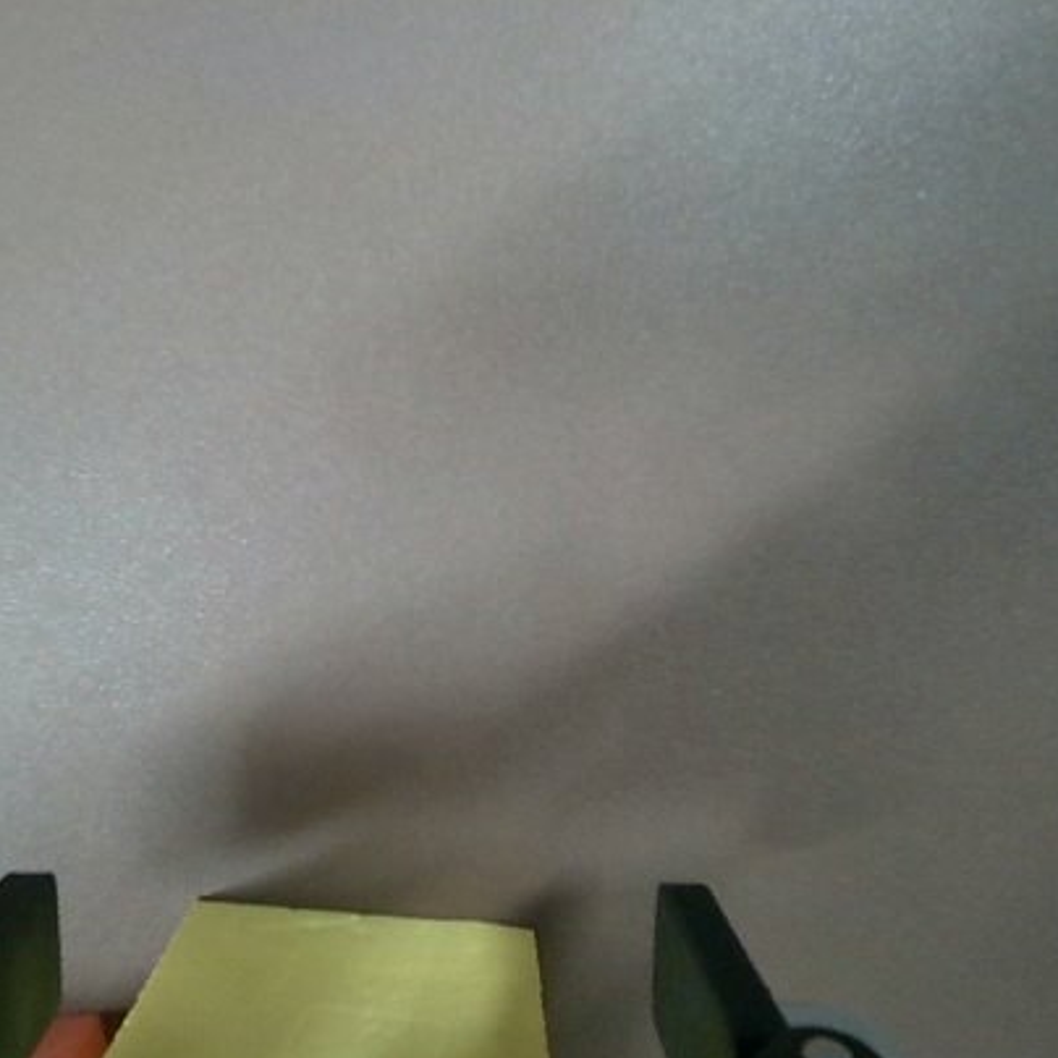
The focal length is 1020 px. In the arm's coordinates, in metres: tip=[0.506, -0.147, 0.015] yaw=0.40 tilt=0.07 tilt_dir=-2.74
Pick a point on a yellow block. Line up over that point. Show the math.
Yellow block: at (294, 1038)
Going straight down, the gripper lands at: (374, 878)
Offset right in the image ≈ -0.008 m
Offset up in the image ≈ -0.008 m
Image right, in the arm's axes = (cos(yaw), sin(yaw)) = (cos(0.40), sin(0.40)) = (0.921, 0.389)
Image up, in the arm's axes = (-sin(yaw), cos(yaw)) = (-0.389, 0.921)
Move = offset right × image right + offset up × image up = -0.008 × (0.921, 0.389) + (-0.008) × (-0.389, 0.921) = (-0.004, -0.010) m
Target = tip + move = (0.506, -0.147) + (-0.004, -0.010) = (0.502, -0.157) m
Distance to move = √((-0.004)² + (-0.010)²) = 0.011 m
Already lined up (within 0.02 m)? 0.011 < 0.02, so yes
